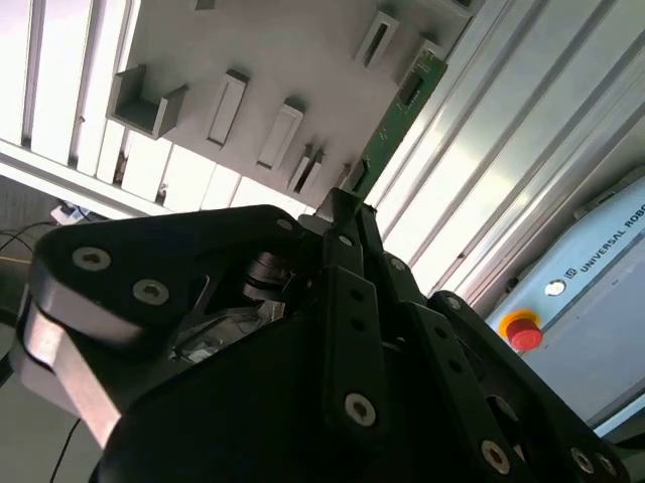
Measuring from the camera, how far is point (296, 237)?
0.12 meters

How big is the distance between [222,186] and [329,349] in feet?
0.99

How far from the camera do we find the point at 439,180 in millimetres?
343

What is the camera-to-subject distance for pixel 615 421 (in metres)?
0.45

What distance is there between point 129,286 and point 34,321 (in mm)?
19

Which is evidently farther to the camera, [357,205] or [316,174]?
[316,174]

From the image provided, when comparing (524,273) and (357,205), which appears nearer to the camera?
(357,205)

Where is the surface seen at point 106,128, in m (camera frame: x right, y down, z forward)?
(-0.181, -0.093, 0.334)

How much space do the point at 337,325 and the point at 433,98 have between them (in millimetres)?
274

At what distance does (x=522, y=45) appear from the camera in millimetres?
286

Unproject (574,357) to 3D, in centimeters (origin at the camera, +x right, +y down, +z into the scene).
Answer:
(25.8, 12.1, 40.1)

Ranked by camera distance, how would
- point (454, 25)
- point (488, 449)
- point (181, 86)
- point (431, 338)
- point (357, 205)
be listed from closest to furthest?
point (488, 449)
point (431, 338)
point (357, 205)
point (454, 25)
point (181, 86)

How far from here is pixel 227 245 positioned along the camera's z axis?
98 millimetres

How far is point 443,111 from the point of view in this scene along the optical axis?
1.023 feet

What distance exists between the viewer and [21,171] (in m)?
0.35

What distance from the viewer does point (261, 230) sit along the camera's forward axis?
0.359 feet

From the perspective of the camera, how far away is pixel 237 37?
284 millimetres

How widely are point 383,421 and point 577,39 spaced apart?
0.33 meters

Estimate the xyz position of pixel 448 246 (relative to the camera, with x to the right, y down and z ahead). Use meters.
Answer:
(0.121, 0.007, 0.377)

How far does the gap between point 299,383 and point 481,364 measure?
0.06 metres

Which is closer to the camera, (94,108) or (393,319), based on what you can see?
(393,319)

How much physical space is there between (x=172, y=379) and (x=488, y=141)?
1.052 ft

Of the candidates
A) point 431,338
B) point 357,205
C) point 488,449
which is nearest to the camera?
point 488,449
